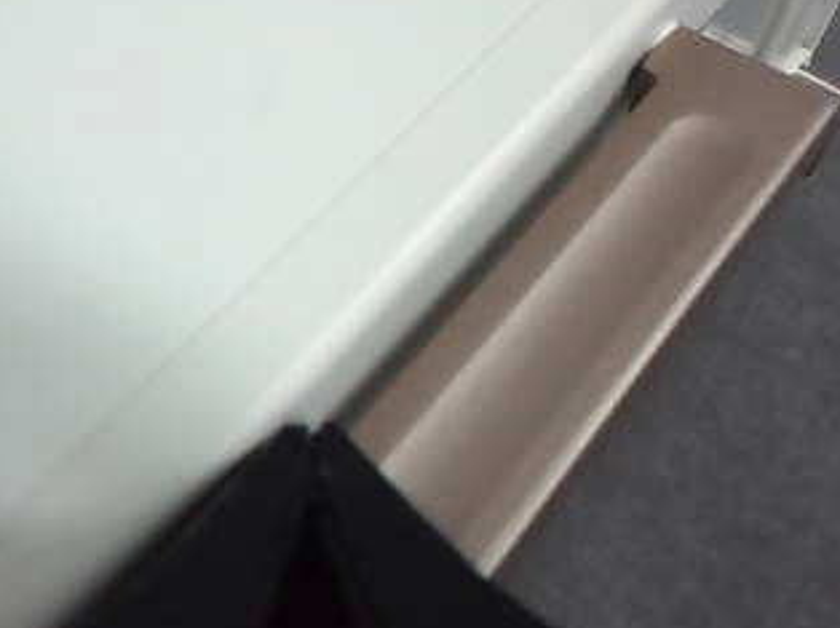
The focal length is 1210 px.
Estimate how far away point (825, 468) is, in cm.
35.0
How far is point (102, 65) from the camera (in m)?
0.16
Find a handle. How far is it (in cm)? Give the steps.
Position in the image: (597, 284)
Edges: (528, 231), (666, 337)
Size in the image = √((666 − 528)² + (337 − 231)²) = 174 px
True size ≈ 2.3 cm
Depth = focal length × true size ÷ size in the image = 1210 × 2.3 ÷ 174 = 16.0 cm
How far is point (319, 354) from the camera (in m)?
0.14
